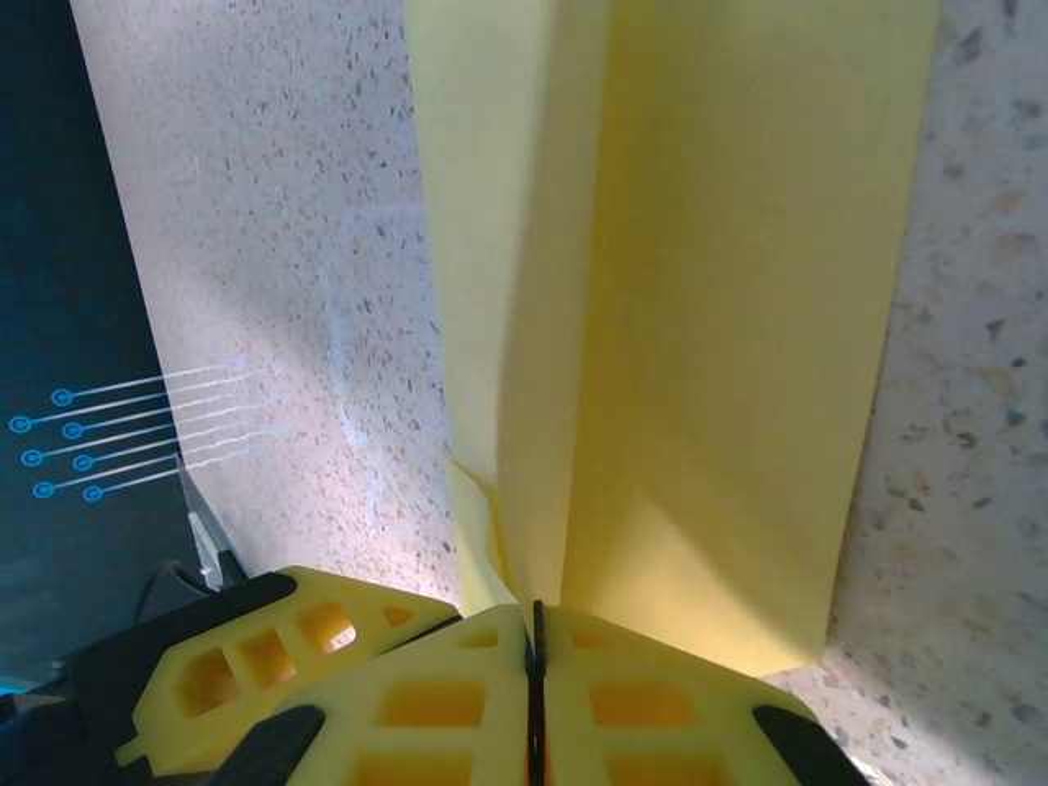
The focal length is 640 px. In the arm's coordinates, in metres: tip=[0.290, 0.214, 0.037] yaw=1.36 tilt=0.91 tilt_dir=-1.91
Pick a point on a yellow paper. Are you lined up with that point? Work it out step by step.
Yellow paper: pixel (758, 126)
Spot straight below the gripper: (669, 563)
Error right in the image ≈ 0.009 m
Error up in the image ≈ 0.069 m
Image right, in the arm's axes = (cos(yaw), sin(yaw)) = (cos(1.36), sin(1.36)) = (0.209, 0.978)
Image up, in the arm's axes = (-sin(yaw), cos(yaw)) = (-0.978, 0.209)
Move = error right × image right + error up × image up = 0.009 × (0.209, 0.978) + 0.069 × (-0.978, 0.209) = (-0.066, 0.023) m
New position = tip + move = (0.290, 0.214) + (-0.066, 0.023) = (0.224, 0.237) m
Length of the move = √((-0.066)² + 0.023²) = 0.070 m
Lined up (within 0.02 m)? 0.070 ≥ 0.02, so no
